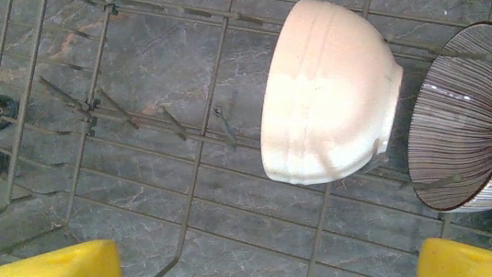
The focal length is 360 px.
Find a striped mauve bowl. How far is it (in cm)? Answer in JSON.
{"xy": [482, 142], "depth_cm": 23.8}
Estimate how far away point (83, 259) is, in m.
0.078
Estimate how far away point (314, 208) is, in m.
0.313
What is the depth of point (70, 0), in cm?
36.1
